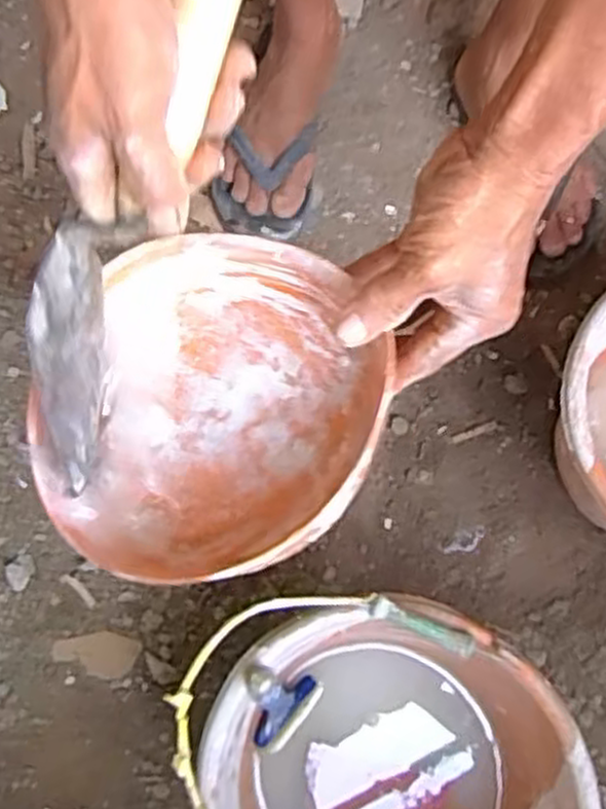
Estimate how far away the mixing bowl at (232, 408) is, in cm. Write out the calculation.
Edges: (25, 415), (388, 413)
Actual size ≈ 21.2 cm
Size in the image = √((388 - 25)² + (415 - 413)²) = 363 px
Focal length ≈ 800 px
Depth = focal length × actual size / size in the image = 800 × 21.2 / 363 = 46.7 cm
